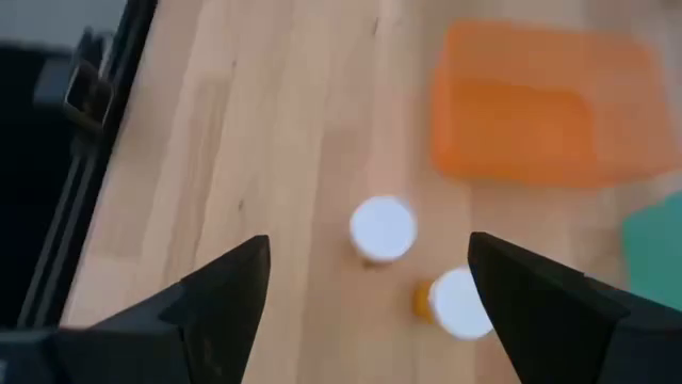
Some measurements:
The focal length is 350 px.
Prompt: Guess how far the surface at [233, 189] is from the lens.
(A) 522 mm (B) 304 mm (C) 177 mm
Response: (B) 304 mm

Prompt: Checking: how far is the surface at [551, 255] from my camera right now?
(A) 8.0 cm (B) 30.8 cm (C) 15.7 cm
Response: (B) 30.8 cm

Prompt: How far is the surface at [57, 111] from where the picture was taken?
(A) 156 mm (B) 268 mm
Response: (B) 268 mm

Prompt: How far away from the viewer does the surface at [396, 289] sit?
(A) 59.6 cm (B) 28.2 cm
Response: (B) 28.2 cm

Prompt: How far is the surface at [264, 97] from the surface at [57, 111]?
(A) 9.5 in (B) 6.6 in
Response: (B) 6.6 in

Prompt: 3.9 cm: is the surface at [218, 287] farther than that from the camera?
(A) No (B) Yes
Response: (B) Yes

